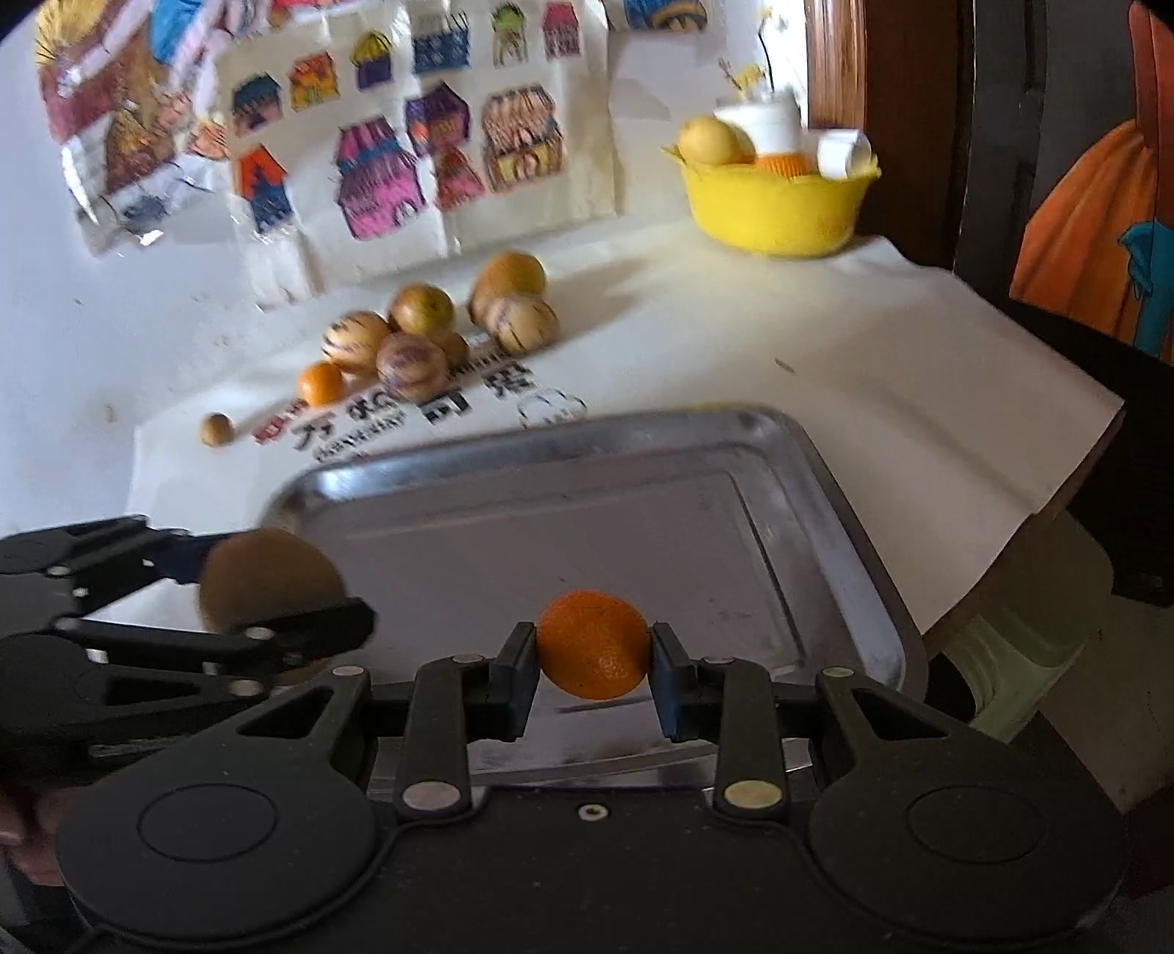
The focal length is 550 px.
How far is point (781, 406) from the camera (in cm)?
31.9
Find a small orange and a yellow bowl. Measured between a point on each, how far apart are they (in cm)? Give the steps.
Small orange: pixel (593, 641), depth ~ 12.3 cm
Yellow bowl: pixel (756, 210), depth ~ 41.9 cm
Offset in the image plane ~ 32.5 cm
Depth offset = 41.9 - 12.3 = 29.6 cm
Distance = sqrt(offset in the image plane**2 + depth offset**2) = sqrt(32.5**2 + 29.6**2) = 44.0 cm
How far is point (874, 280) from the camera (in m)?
0.431
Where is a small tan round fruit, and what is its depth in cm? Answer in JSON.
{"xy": [413, 365], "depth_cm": 32.8}
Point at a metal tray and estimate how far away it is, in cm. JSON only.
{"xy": [715, 521], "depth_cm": 26.2}
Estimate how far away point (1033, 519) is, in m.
0.228
